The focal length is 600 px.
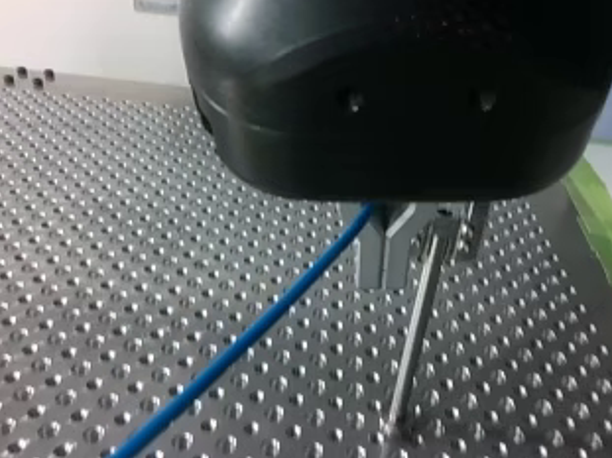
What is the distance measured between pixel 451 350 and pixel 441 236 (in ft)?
0.458

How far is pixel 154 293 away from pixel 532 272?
10.22 inches

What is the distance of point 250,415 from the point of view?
29.0 centimetres

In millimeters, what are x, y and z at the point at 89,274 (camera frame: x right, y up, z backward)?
(-134, -28, -379)

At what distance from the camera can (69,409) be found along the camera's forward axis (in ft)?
0.941

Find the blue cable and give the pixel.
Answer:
[239, 348]

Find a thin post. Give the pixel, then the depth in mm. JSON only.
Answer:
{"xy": [416, 344], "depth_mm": 258}

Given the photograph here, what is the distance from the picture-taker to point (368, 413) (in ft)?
0.970

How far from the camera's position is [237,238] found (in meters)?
0.424

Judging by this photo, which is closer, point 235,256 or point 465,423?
point 465,423

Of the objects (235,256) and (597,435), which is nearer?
(597,435)

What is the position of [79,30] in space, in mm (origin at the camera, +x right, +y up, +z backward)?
(-409, 360, -1122)

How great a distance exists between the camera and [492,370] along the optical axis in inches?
12.93

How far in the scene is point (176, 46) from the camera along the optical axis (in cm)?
112.3

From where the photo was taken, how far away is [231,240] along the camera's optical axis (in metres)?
0.421

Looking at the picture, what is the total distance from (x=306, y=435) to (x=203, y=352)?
0.079m

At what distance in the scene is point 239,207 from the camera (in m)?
0.462

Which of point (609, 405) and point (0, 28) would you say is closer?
point (609, 405)

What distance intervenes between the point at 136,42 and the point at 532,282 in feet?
3.069
